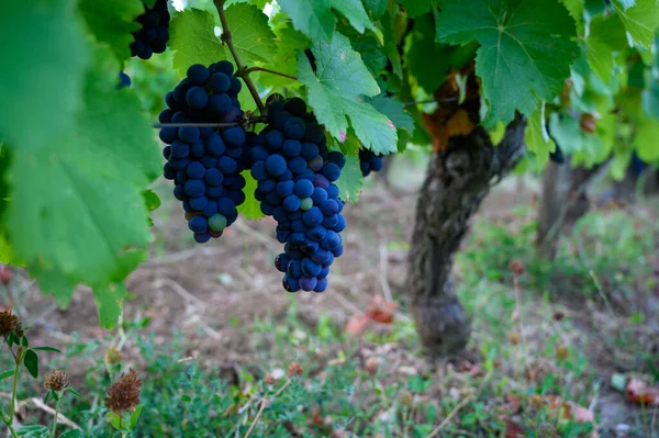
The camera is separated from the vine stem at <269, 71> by 583 millimetres.
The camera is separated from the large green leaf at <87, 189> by 425 millimetres.
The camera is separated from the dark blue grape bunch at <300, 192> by 567 millimetres.
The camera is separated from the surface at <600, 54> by 854 millimetres.
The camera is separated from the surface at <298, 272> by 586 millimetres.
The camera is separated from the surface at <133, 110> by 458 millimetres.
